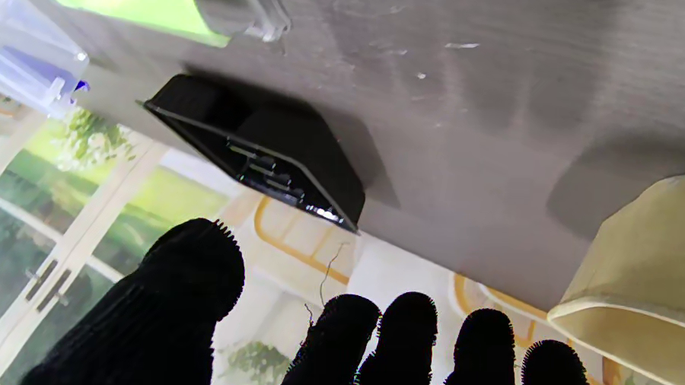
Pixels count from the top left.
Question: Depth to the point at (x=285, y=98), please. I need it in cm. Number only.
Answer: 27.4

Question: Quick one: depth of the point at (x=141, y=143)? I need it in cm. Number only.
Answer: 66.2

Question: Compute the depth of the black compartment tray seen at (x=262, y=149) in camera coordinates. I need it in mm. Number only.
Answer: 264

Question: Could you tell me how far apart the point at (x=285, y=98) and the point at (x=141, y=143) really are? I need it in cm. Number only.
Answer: 47.6

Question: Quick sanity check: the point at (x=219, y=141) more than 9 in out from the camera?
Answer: yes

